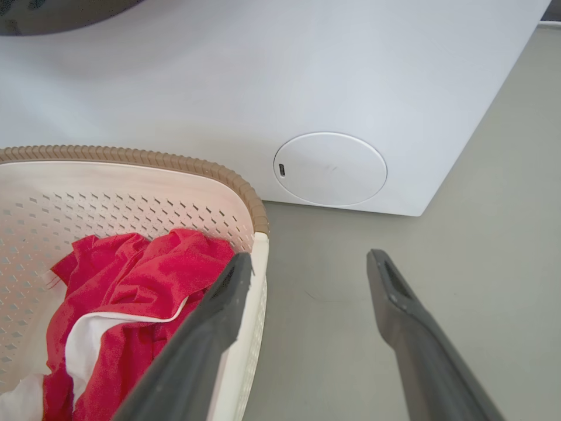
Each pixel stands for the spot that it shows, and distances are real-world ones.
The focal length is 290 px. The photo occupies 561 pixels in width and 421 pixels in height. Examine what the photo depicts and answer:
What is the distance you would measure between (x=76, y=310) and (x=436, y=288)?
370mm

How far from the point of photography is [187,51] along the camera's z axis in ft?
0.633

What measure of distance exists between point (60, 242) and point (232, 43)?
29.9 centimetres

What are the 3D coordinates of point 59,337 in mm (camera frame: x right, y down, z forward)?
(-210, 122, 280)

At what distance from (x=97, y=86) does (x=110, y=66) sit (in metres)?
0.030

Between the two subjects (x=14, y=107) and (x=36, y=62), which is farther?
(x=14, y=107)

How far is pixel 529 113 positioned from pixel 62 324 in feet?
2.153

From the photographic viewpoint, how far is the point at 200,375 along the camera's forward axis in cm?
6.6

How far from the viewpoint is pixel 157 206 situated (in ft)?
0.920

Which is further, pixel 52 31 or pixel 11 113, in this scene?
pixel 11 113

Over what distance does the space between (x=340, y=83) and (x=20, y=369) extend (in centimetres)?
40.6

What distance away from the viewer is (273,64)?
0.189 m

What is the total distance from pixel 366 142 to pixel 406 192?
8.2 centimetres

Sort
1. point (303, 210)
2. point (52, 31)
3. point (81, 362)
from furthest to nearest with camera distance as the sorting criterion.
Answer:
point (303, 210) > point (81, 362) > point (52, 31)

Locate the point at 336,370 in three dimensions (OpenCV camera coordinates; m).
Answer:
(0.054, 0.152, 0.263)

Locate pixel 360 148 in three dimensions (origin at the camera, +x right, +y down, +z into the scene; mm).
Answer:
(69, -52, 239)

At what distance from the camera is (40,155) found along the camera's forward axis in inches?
10.08

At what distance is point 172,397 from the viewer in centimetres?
5.8

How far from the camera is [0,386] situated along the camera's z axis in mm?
276

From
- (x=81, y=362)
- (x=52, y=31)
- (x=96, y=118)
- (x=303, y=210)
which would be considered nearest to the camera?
(x=52, y=31)

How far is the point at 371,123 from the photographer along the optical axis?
0.701ft

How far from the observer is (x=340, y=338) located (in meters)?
0.277

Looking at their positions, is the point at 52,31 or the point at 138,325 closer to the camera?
the point at 52,31
